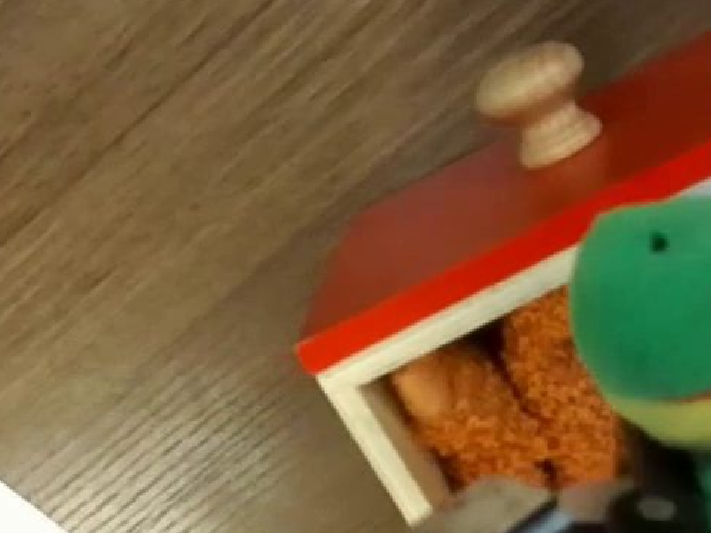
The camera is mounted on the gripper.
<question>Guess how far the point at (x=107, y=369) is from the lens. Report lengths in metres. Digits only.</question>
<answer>0.305</answer>
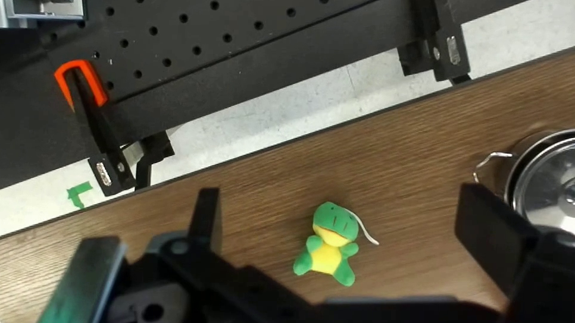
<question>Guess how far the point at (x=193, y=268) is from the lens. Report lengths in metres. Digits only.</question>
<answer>0.108</answer>
